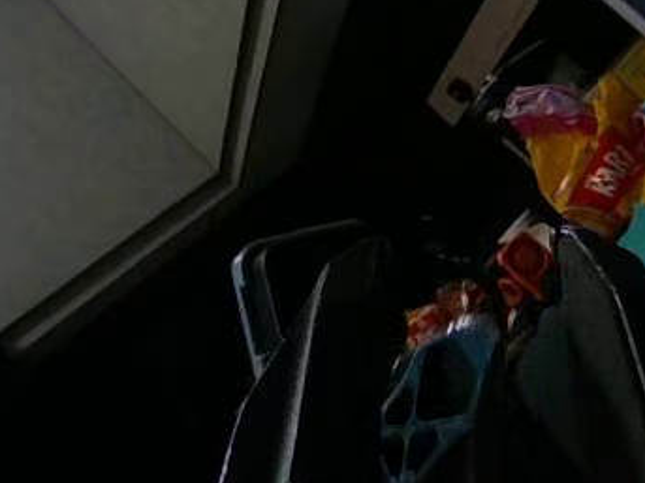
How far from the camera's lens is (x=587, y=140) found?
841mm

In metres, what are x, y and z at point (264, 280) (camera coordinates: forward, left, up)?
(0.209, 0.015, -0.010)

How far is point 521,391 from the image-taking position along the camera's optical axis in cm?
10.8

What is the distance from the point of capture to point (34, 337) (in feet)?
4.30

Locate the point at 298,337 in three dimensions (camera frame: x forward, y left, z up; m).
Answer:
(0.087, 0.003, -0.010)

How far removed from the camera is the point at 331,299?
0.09 meters

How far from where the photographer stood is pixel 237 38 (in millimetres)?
1103

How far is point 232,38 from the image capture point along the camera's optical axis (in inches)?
43.78

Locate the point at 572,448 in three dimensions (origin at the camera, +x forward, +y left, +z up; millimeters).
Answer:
(103, -34, -28)

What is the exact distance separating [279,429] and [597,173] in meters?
0.82

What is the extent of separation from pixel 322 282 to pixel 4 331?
1.31 metres

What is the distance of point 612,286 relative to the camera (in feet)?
0.28

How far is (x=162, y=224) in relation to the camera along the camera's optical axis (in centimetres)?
142.0

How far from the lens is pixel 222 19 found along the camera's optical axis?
1.10m

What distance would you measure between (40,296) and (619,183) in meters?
0.94

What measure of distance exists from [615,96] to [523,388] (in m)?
0.81
